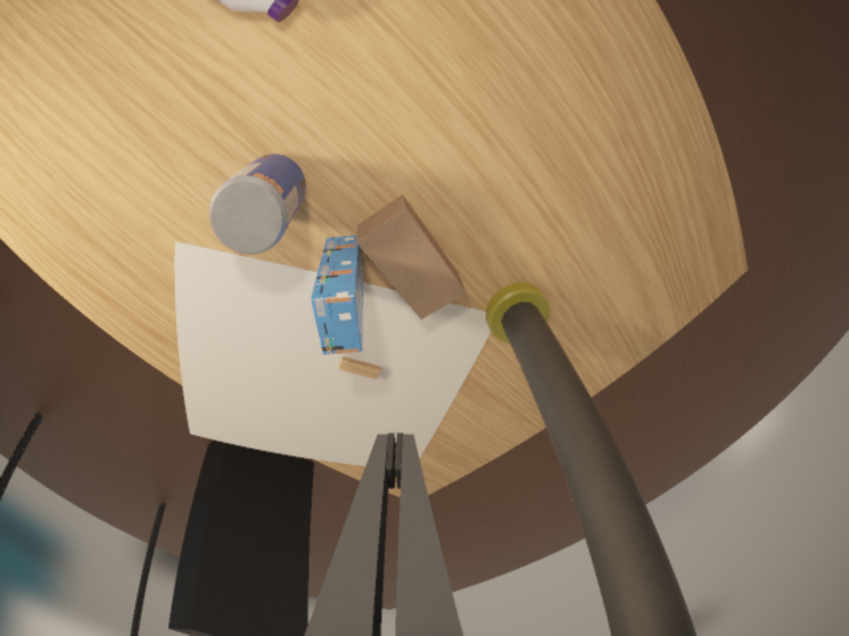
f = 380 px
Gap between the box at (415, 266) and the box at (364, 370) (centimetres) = 12.6
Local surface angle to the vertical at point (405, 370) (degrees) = 90
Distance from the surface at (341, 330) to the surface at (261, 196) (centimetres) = 13.8
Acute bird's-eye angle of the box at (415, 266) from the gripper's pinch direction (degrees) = 58
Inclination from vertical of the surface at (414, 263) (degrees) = 90
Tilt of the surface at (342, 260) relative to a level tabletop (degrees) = 90
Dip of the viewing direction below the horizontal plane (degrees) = 54
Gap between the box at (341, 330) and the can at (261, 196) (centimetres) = 5.0
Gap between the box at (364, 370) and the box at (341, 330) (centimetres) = 11.8
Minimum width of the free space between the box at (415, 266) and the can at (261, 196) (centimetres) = 7.0
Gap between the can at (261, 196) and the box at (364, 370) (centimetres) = 21.8
